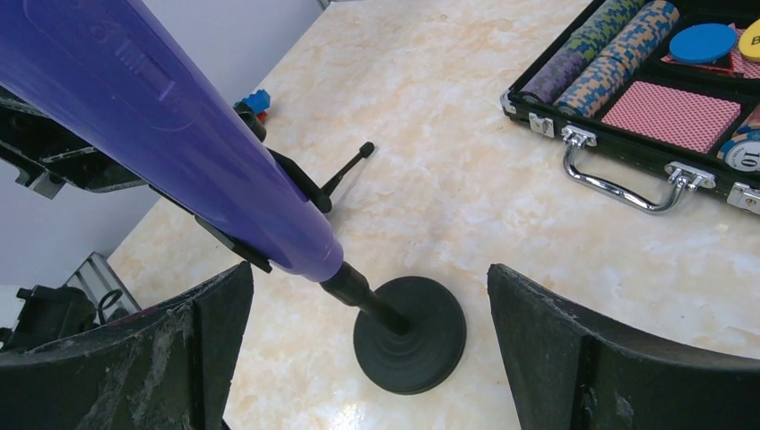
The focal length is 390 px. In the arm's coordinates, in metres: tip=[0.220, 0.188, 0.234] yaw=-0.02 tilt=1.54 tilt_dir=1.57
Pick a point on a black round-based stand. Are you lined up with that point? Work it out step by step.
Black round-based stand: at (407, 362)
Where the gripper would land if it went straight down: (491, 399)
Offset right in the image ≈ -0.067 m
Offset up in the image ≈ 0.035 m
Image right, in the arm's axes = (cos(yaw), sin(yaw)) = (cos(-0.02), sin(-0.02)) = (1.000, -0.020)
Image up, in the arm's axes = (-sin(yaw), cos(yaw)) = (0.020, 1.000)
Move = offset right * image right + offset up * image up = -0.067 * (1.000, -0.020) + 0.035 * (0.020, 1.000) = (-0.066, 0.036) m
Goal = tip + move = (0.220, 0.188) + (-0.066, 0.036) = (0.154, 0.224) m
Distance to move = sqrt((-0.066)^2 + 0.036^2) = 0.075 m
Lined up (within 0.02 m)? 0.075 >= 0.02, so no
